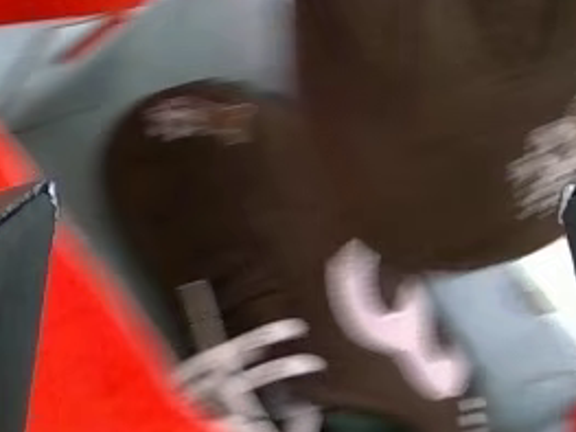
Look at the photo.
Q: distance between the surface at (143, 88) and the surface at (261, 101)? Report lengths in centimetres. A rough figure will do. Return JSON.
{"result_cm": 6}
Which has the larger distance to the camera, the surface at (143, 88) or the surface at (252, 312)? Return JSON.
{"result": "surface at (143, 88)"}
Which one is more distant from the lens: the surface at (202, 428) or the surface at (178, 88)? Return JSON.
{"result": "surface at (178, 88)"}
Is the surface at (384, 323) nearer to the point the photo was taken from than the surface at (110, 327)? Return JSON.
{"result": false}
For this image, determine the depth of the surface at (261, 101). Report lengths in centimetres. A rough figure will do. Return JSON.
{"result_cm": 28}
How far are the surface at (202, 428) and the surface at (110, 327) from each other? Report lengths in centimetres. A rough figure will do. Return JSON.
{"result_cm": 3}
